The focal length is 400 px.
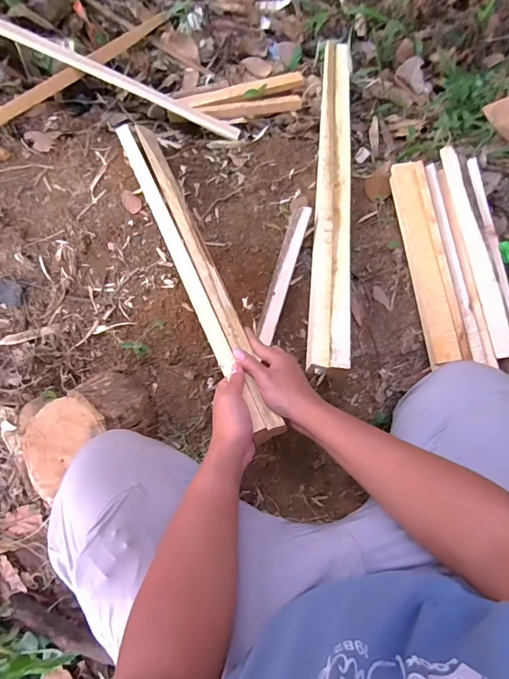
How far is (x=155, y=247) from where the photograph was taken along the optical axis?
2.609 feet

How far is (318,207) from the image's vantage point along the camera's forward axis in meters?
0.80

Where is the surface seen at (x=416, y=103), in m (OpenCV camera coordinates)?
(0.407, -0.592, 1.068)

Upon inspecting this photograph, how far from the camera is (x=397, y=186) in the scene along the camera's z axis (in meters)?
0.80

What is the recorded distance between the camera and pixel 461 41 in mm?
1281

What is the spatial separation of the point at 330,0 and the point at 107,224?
1.07m

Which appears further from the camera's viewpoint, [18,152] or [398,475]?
[18,152]

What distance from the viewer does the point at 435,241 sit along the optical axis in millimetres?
736

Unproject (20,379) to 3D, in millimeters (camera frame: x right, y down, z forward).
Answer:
(-478, 83, 784)

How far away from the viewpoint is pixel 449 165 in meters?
0.77

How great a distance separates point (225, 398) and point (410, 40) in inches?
49.96

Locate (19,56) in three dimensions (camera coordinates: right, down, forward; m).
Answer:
(-0.605, -0.724, 1.051)

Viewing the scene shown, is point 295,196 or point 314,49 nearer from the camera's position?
point 295,196

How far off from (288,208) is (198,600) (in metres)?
0.69

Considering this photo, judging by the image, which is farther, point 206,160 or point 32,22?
point 32,22

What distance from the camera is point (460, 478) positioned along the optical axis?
0.40 meters

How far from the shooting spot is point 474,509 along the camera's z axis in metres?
0.38

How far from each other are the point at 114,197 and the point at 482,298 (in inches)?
28.39

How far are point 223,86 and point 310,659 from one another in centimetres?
120.8

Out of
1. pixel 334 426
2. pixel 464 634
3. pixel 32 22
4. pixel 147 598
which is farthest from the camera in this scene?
pixel 32 22

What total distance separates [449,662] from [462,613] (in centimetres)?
5.3

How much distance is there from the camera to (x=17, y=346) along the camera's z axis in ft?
2.61

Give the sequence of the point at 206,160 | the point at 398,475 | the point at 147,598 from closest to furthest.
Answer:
the point at 147,598 → the point at 398,475 → the point at 206,160
